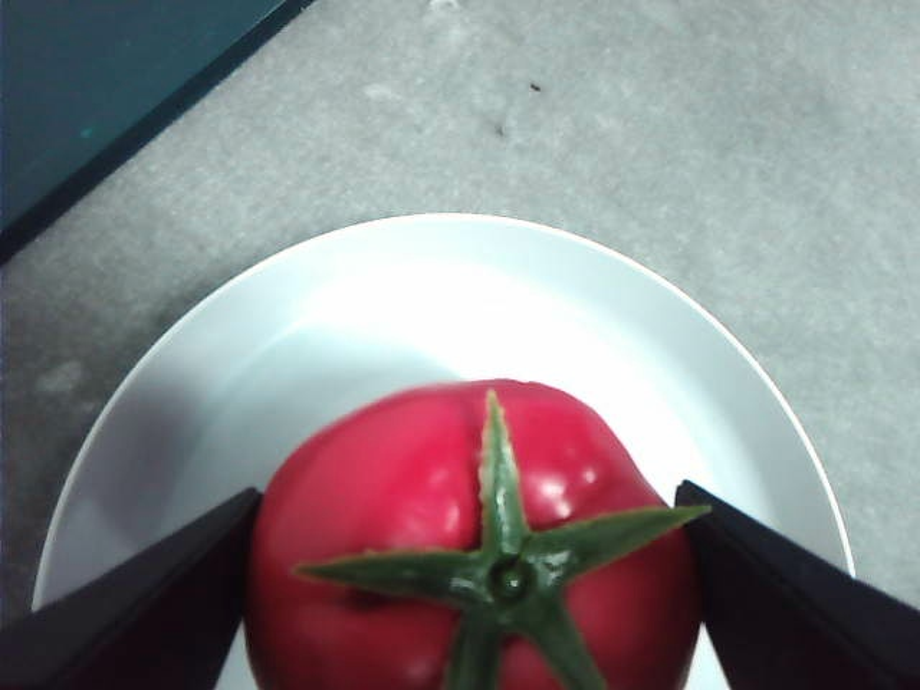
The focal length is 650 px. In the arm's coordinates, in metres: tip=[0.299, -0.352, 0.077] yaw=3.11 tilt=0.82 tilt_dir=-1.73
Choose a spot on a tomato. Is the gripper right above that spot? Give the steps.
Tomato: pixel (475, 559)
Spot straight below the gripper: (476, 502)
Error right in the image ≈ -0.004 m
Error up in the image ≈ -0.013 m
Image right, in the arm's axes = (cos(yaw), sin(yaw)) = (cos(3.11), sin(3.11)) = (-1.000, 0.032)
Image up, in the arm's axes = (-sin(yaw), cos(yaw)) = (-0.032, -1.000)
Move = error right · image right + error up · image up = -0.004 · (-1.000, 0.032) + (-0.013) · (-0.032, -1.000) = (0.004, 0.013) m
New position = tip + move = (0.299, -0.352) + (0.004, 0.013) = (0.303, -0.339) m
Length of the move = √(0.004² + 0.013²) = 0.014 m
Lined up (within 0.02 m)? 0.014 < 0.02, so yes
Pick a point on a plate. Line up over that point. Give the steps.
Plate: pixel (288, 331)
Spot straight below the gripper: (476, 502)
Error right in the image ≈ -0.045 m
Error up in the image ≈ 0.052 m
Image right, in the arm's axes = (cos(yaw), sin(yaw)) = (cos(3.11), sin(3.11)) = (-1.000, 0.032)
Image up, in the arm's axes = (-sin(yaw), cos(yaw)) = (-0.032, -1.000)
Move = error right · image right + error up · image up = -0.045 · (-1.000, 0.032) + 0.052 · (-0.032, -1.000) = (0.043, -0.053) m
New position = tip + move = (0.299, -0.352) + (0.043, -0.053) = (0.342, -0.405) m
Length of the move = √(0.043² + (-0.053)²) = 0.068 m
Lined up before the move (within 0.02 m)? 0.068 ≥ 0.02, so no
